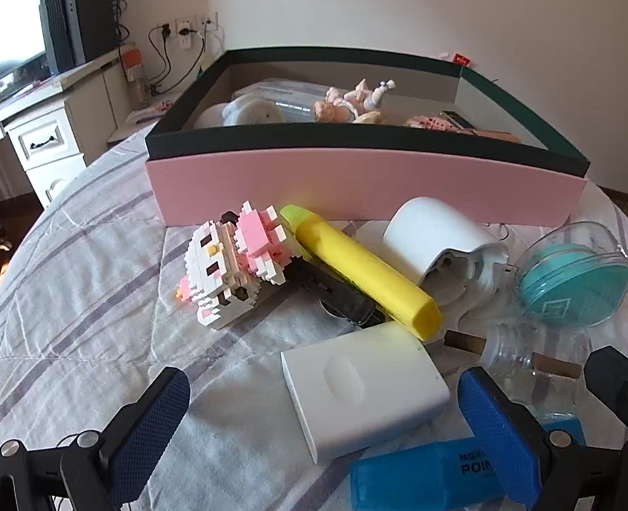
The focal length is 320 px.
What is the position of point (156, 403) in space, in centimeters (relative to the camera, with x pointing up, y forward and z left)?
(-4.3, 8.1, 4.8)

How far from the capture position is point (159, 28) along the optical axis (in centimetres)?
96.1

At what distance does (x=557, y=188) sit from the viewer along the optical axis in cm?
16.9

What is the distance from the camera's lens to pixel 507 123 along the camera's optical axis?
250 millimetres

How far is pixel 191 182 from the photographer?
0.162 metres

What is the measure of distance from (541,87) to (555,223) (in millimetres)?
1665

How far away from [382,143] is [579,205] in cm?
21.0

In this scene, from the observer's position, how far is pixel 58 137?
0.723m

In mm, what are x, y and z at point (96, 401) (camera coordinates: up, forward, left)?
(-59, 102, 92)

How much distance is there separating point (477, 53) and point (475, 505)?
1.609m

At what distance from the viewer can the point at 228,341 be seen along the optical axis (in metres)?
0.128

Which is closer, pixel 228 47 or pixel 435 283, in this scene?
pixel 435 283

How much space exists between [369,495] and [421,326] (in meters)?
0.057

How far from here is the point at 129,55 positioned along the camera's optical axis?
3.069ft

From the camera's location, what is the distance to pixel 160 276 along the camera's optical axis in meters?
0.152

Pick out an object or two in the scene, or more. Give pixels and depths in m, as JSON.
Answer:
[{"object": "white block", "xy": [366, 399], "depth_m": 0.094}, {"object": "pink box", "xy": [360, 188], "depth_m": 0.171}, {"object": "brick toy", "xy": [234, 267], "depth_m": 0.125}, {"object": "blue marker", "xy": [413, 483], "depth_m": 0.079}, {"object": "yellow marker", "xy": [360, 272], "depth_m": 0.114}]

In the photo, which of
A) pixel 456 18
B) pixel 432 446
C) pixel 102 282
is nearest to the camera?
pixel 432 446

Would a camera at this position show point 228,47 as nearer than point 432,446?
No
